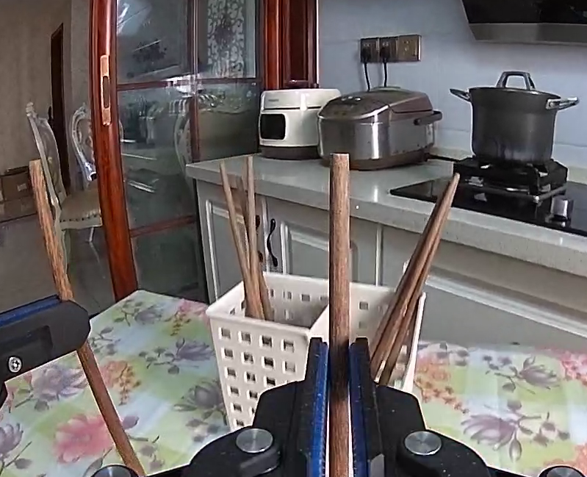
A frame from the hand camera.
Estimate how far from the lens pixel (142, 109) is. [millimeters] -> Roughly 1449 millimeters.
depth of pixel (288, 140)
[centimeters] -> Close to 136.4 centimeters.
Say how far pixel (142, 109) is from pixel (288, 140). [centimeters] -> approx 52.7 centimeters
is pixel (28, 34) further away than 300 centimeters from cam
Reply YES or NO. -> YES
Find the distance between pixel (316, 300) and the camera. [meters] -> About 0.377 meters.
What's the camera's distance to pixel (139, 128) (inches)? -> Somewhere near 57.5 inches.
